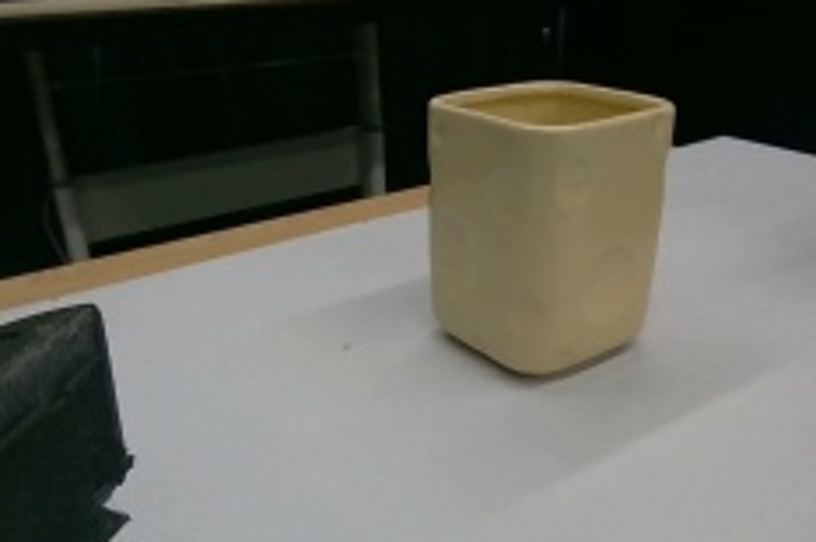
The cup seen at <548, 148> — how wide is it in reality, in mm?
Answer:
around 96 mm
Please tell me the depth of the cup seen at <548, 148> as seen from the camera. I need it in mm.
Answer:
around 278 mm
